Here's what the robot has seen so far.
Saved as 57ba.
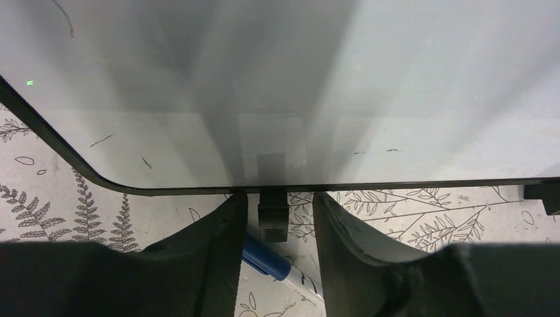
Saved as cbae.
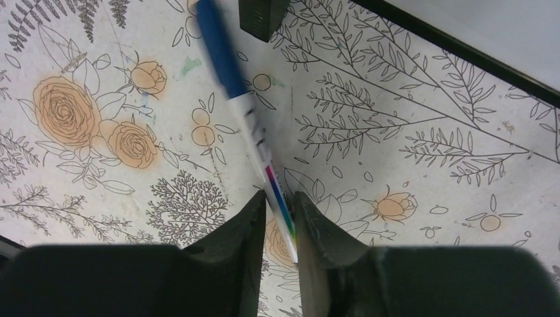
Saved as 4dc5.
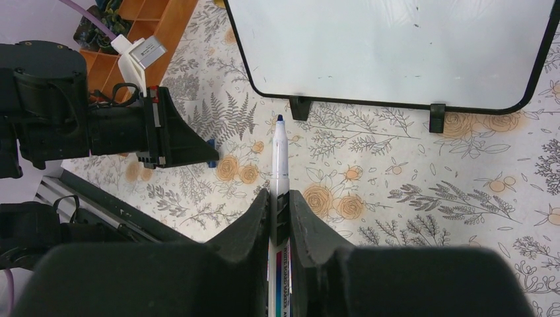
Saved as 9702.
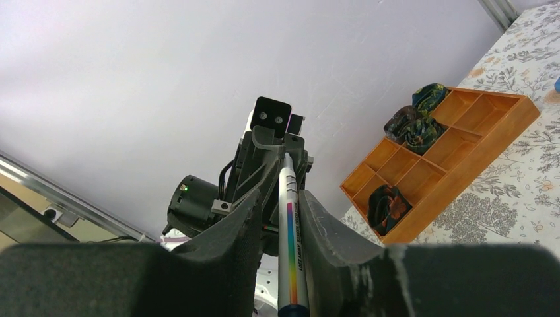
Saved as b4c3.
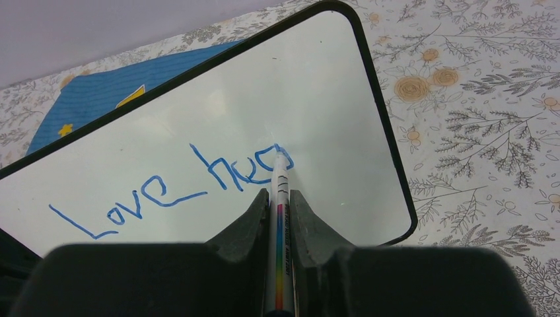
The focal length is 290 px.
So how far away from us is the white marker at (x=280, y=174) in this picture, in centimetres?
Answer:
approx. 17.1 centimetres
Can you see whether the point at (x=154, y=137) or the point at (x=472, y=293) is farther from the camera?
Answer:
the point at (x=154, y=137)
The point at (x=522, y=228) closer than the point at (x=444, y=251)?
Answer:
no
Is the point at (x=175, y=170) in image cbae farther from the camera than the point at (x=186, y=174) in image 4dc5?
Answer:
no
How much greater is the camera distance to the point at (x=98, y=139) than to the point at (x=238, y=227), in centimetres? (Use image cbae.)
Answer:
approx. 6.4 centimetres
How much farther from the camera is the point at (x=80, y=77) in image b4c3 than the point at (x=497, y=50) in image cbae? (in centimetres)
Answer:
41.6 centimetres
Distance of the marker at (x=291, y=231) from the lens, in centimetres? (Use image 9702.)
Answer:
approx. 12.1 centimetres
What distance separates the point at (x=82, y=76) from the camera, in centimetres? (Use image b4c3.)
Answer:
approx. 53.1 centimetres
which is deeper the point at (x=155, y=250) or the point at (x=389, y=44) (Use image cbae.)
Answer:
the point at (x=389, y=44)
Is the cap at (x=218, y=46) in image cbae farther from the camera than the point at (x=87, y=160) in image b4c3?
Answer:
no
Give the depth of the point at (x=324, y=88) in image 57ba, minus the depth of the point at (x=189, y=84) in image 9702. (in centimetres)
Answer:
-58.0 centimetres
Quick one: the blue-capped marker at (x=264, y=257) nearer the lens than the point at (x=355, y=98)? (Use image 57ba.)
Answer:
no
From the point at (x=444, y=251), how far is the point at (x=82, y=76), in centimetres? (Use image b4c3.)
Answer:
approx. 65.8 centimetres
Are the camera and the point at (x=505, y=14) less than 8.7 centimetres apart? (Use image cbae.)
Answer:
no
